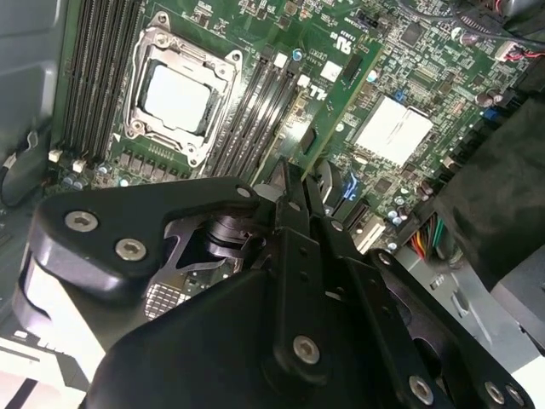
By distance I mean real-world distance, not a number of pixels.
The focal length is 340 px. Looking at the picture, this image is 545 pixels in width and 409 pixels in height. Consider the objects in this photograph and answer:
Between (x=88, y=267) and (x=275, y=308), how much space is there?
0.039 metres

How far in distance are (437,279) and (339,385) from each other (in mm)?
233

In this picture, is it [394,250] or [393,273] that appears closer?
[393,273]

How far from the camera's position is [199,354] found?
6.2 centimetres

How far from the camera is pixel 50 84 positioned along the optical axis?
0.259 meters

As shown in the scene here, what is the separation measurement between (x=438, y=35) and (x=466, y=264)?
0.162 meters

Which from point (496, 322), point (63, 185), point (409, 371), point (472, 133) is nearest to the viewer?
point (409, 371)

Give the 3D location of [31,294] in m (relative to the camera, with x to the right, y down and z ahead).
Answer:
(-0.056, 0.022, 0.078)

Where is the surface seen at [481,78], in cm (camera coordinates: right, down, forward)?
(15.1, -8.8, 23.9)

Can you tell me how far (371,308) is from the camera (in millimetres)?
85

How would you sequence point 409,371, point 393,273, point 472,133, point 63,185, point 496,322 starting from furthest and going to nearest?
point 63,185 → point 472,133 → point 496,322 → point 393,273 → point 409,371

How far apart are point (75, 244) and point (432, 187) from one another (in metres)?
0.282

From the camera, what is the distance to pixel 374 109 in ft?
0.821

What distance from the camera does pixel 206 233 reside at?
11.2 centimetres

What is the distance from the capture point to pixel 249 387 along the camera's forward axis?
0.061 meters

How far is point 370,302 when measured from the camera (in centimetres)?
8.7

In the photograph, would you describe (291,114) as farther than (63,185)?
No

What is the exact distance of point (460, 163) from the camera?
0.875ft

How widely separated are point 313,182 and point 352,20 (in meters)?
0.134

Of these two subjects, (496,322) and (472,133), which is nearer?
(496,322)

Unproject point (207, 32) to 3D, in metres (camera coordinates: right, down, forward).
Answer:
(-0.045, -0.118, 0.235)

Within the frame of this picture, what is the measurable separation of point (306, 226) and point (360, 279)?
3.0cm

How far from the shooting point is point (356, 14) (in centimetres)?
22.4
